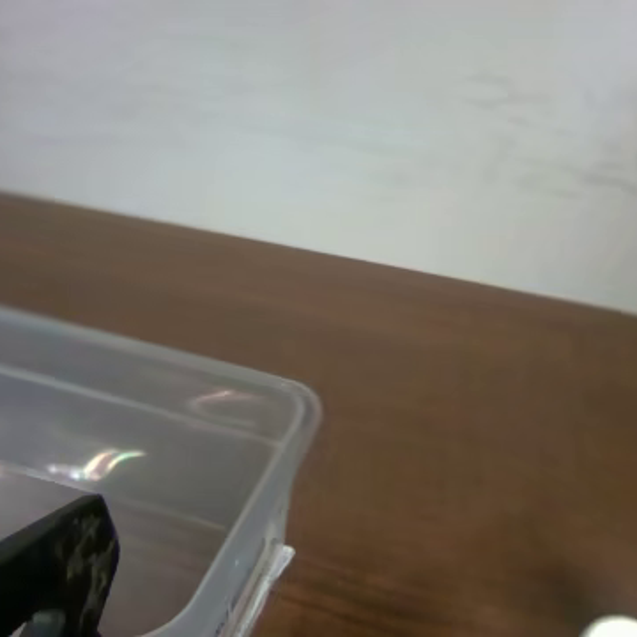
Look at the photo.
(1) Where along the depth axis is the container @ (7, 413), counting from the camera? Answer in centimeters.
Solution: 29.5
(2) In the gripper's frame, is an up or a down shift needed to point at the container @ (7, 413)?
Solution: down
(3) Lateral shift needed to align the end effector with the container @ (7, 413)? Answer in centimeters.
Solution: left: 19.9
